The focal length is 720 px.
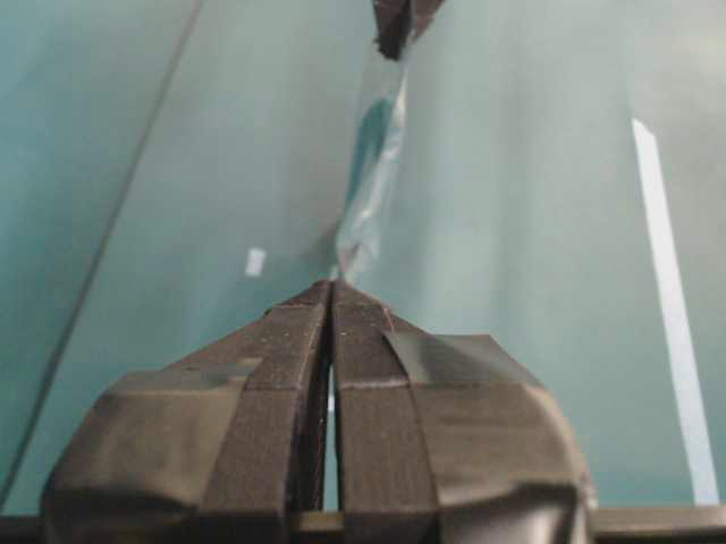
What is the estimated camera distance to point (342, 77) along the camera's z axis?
0.42m

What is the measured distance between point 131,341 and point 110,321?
1.4cm

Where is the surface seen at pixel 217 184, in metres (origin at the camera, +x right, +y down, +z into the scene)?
(-0.069, -0.043, 0.372)

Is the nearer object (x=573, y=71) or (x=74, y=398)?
(x=74, y=398)

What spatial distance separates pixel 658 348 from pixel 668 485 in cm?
7.0

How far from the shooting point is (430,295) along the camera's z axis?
360 millimetres

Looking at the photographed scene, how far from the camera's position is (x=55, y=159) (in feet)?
1.20

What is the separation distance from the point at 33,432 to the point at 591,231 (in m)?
0.29

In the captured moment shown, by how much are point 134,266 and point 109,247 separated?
0.63 inches

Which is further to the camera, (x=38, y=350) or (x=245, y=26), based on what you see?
(x=245, y=26)

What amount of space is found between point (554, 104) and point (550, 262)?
115mm

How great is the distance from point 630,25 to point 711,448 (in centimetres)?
30.1

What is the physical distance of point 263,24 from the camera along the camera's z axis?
0.43 meters

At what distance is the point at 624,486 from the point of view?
31.6 cm

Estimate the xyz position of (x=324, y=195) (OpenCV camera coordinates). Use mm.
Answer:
(-13, -38, 378)

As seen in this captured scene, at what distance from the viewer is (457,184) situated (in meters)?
0.40

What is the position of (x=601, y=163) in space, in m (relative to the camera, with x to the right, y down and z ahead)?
(0.146, -0.060, 0.419)

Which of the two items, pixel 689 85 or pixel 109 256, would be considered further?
pixel 689 85

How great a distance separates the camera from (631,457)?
324 millimetres

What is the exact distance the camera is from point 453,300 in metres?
0.36

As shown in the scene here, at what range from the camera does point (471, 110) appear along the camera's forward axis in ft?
1.39
